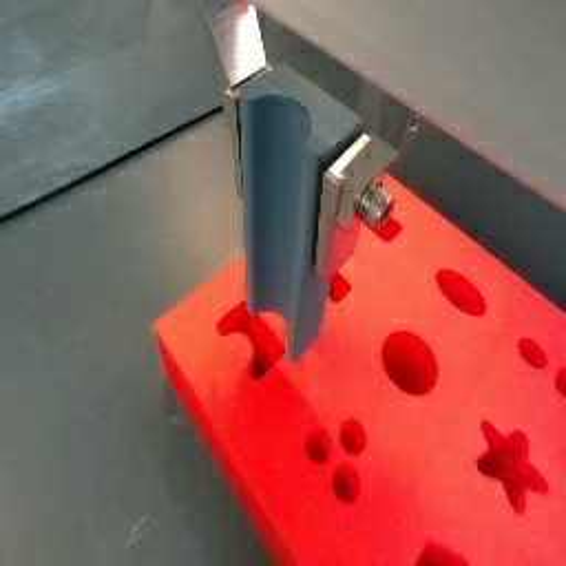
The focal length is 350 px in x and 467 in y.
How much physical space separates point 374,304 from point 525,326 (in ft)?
0.350

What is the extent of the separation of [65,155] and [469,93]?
38.8cm

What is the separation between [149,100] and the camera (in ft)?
1.310

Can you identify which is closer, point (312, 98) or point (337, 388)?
point (312, 98)

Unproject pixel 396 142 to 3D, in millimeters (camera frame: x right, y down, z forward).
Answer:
(36, -32, 103)

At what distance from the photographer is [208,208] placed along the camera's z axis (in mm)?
355

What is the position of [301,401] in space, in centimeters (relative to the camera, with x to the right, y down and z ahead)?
(1.5, 5.2, 20.1)

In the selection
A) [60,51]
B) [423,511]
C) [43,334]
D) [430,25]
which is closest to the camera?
[430,25]

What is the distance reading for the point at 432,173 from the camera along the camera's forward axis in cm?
33.1

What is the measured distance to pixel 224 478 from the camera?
0.739ft

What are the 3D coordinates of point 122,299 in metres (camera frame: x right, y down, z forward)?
(-0.130, 0.011, 0.291)

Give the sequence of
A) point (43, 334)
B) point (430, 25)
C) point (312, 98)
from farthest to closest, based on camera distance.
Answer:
point (43, 334)
point (312, 98)
point (430, 25)

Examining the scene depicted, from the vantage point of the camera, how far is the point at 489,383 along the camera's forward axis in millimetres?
215

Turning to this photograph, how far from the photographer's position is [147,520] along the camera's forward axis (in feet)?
0.687

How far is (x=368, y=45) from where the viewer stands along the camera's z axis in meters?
0.080

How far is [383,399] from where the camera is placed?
205 millimetres

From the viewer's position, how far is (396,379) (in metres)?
0.247

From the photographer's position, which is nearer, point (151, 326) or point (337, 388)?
point (337, 388)

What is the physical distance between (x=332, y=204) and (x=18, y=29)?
39.0 centimetres

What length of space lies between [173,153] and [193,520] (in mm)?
298

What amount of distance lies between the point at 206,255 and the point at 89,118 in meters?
0.181

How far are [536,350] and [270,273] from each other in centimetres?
19.6

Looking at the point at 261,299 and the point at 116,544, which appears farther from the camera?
the point at 116,544
